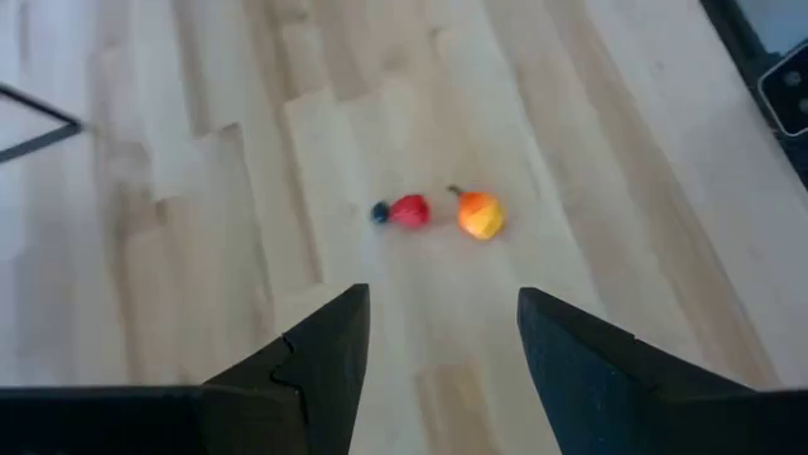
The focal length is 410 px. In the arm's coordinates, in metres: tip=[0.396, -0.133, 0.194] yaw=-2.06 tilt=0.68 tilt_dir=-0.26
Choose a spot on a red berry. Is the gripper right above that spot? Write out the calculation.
Red berry: at (410, 207)
Where the gripper would land: (471, 337)
Offset right in the picture ≈ -0.035 m
Offset up in the picture ≈ 0.082 m
Picture right, in the arm's axes = (cos(yaw), sin(yaw)) = (cos(-2.06), sin(-2.06)) = (-0.470, -0.883)
Picture up, in the arm's axes = (-sin(yaw), cos(yaw)) = (0.883, -0.470)
Move = offset right × picture right + offset up × picture up = -0.035 × (-0.470, -0.883) + 0.082 × (0.883, -0.470) = (0.089, -0.008) m
Target = tip + move = (0.396, -0.133) + (0.089, -0.008) = (0.485, -0.141) m
Distance to move = √(0.089² + (-0.008)²) = 0.089 m
Lined up (within 0.02 m)? 0.089 ≥ 0.02, so no
